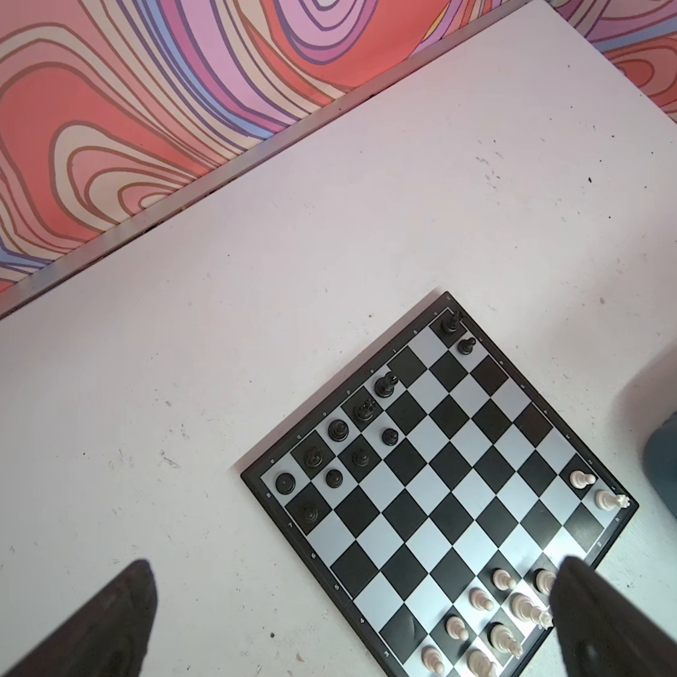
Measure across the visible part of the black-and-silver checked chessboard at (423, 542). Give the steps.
Actual span: about 27.9 cm
Edges: (343, 614), (561, 419)
Apparent span = sqrt((561 - 343)^2 + (614 - 419)^2) = 292 px
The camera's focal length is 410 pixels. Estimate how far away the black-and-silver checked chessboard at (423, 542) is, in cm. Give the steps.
Distance from the camera = focal length * actual span / apparent span = 410 * 27.9 / 292 = 39.2 cm
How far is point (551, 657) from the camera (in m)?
0.376
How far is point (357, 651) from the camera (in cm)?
35.6
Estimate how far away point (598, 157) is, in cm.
55.8
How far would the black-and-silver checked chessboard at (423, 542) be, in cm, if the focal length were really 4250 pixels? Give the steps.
Distance from the camera = focal length * actual span / apparent span = 4250 * 27.9 / 292 = 406.1 cm
